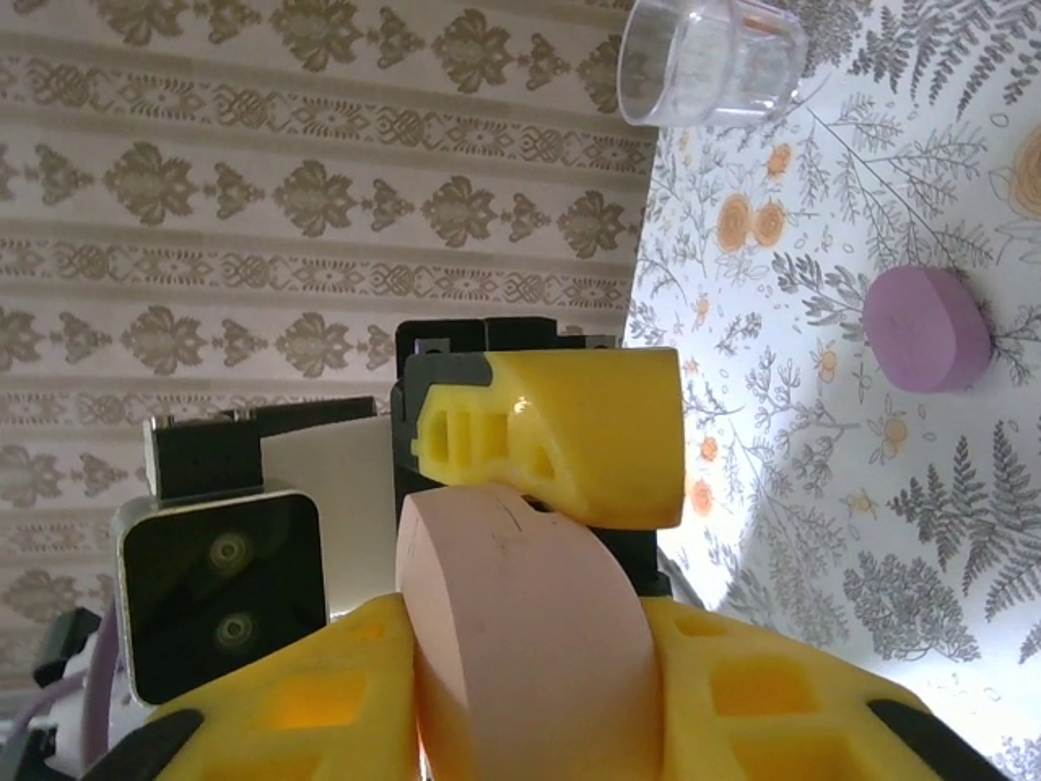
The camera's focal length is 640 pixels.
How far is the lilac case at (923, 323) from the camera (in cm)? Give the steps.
True size ≈ 5.9 cm
Edge pixels: (895, 266), (956, 389)
Size in pixels = √((956 - 895)² + (389 - 266)²) = 137 px
Depth = focal length · true size / size in pixels = 640 · 5.9 / 137 = 27.6 cm
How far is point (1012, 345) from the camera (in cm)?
25.6
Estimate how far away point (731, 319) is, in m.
0.447
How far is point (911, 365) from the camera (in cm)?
27.3
